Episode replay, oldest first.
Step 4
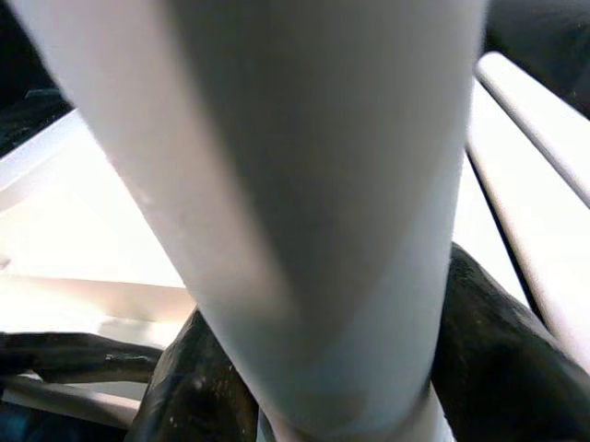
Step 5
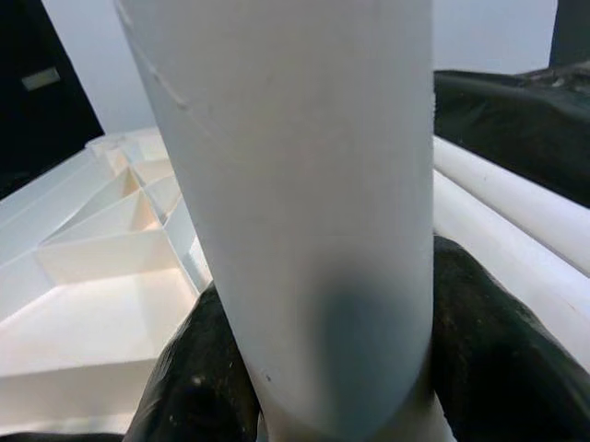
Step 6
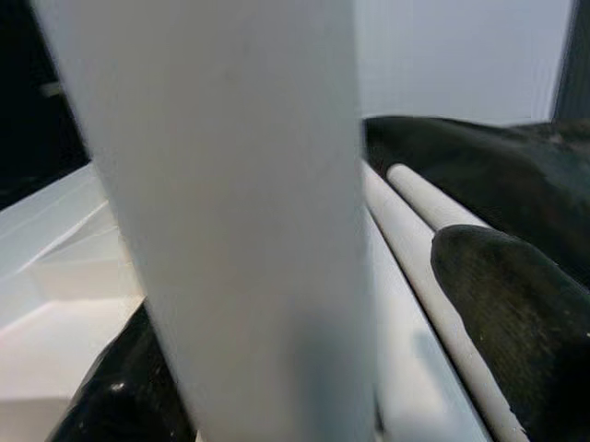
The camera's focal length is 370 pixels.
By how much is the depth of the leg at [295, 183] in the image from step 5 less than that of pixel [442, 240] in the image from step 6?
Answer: 4.4 cm
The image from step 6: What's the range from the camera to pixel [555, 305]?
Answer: approx. 6.1 cm
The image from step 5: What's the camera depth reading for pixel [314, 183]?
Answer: approx. 5.0 cm
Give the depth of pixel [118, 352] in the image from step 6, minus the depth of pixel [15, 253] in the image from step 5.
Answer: -17.7 cm
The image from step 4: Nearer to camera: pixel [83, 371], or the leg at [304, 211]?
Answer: the leg at [304, 211]
